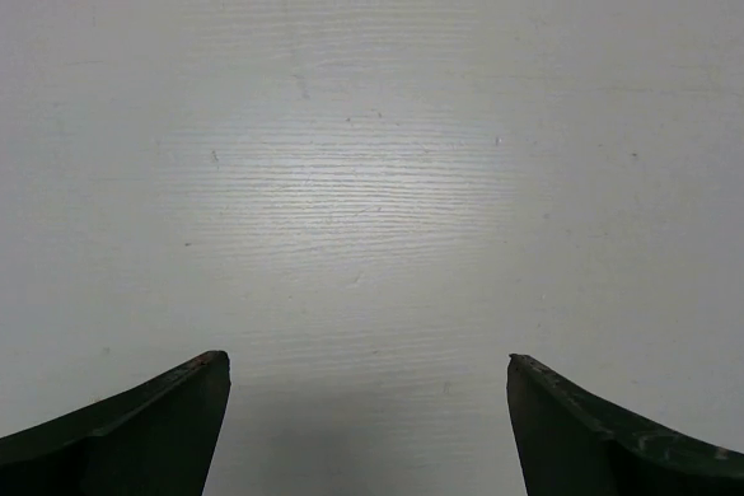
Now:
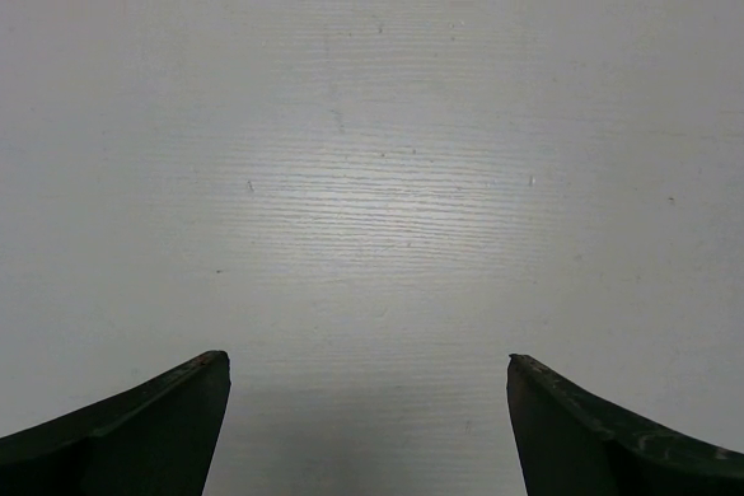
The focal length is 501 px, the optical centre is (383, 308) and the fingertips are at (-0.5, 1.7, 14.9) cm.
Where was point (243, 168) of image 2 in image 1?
[207, 138]
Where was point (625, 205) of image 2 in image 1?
[589, 162]
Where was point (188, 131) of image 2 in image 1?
[148, 102]
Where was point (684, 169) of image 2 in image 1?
[646, 125]
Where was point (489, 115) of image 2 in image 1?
[452, 75]
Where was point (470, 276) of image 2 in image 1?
[441, 238]
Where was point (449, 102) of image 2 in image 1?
[412, 63]
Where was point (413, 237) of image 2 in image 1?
[383, 201]
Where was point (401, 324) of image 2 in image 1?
[375, 290]
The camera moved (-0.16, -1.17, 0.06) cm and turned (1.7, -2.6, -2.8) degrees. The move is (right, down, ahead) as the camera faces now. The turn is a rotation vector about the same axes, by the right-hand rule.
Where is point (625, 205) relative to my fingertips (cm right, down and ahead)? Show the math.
Same point in image 1: (589, 162)
Lens distortion: small
With the camera's turn undone = (589, 162) rotated by (-1.7, 2.6, 2.8) degrees = (621, 186)
Shift in y = 186 − 205 = -19 px
Pixels from centre = 186 − 308 = -122 px
Depth = (focal length × move down − pixels from centre × move ahead) ÷ shift = (501 × (-1.17) − (-122) × 0.06) ÷ (-19) = (-586.17 − (-7.32)) ÷ (-19) = -578.85 ÷ (-19) = 30.5 cm
Right of the camera ≈ 14.9 cm
Down from the camera ≈ -6.4 cm
Offset = (right, down, depth) − fingertips = (14.9, -6.4, 30.5) − (-0.5, 1.7, 14.9) = (15.4, -8.1, 15.6) cm
Between the fingers? no
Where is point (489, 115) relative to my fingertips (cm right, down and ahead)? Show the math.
Same point in image 1: (452, 75)
Lens distortion: small
With the camera's turn undone = (452, 75) rotated by (-1.7, 2.6, 2.8) degrees = (485, 95)
Shift in y = 95 − 115 = -20 px
Pixels from centre = 95 − 308 = -213 px
Depth = (focal length × move down − pixels from centre × move ahead) ÷ shift = (501 × (-1.17) − (-213) × 0.06) ÷ (-20) = (-586.17 − (-12.78)) ÷ (-20) = -573.39 ÷ (-20) = 28.7 cm
Right of the camera = (x − centre x) × depth ÷ focal length = (489 − 383) × 28.7 ÷ 501 = 6.1 cm
Down from the camera = (y − centre y) × depth ÷ focal length = (115 − 308) × 28.7 ÷ 501 = -11.1 cm
Offset = (right, down, depth) − fingertips = (6.1, -11.1, 28.7) − (-0.5, 1.7, 14.9) = (6.6, -12.8, 13.8) cm
Between the fingers? no
